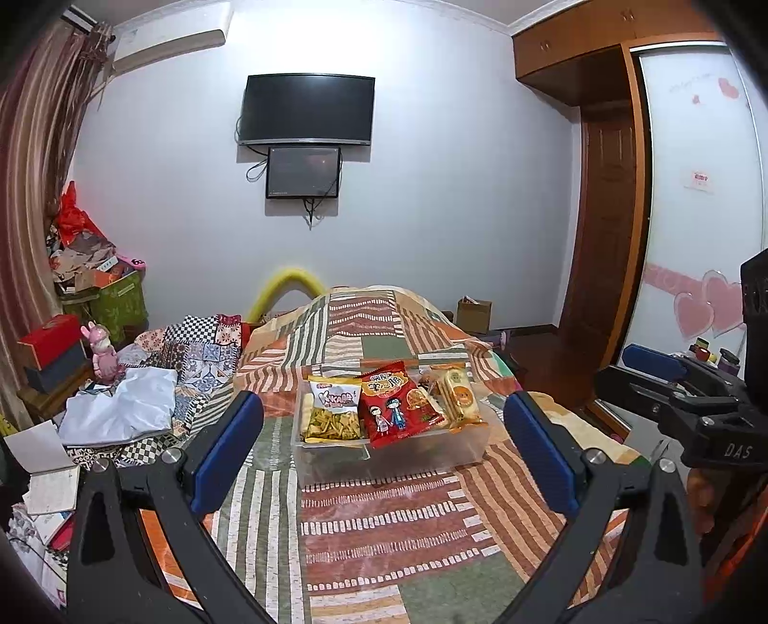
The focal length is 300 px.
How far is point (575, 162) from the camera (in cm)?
184.6
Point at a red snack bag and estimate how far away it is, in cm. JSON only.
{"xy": [396, 408], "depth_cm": 33.2}
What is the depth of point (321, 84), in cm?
124.2
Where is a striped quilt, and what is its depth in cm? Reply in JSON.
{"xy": [427, 546], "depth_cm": 23.0}
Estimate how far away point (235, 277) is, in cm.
155.4
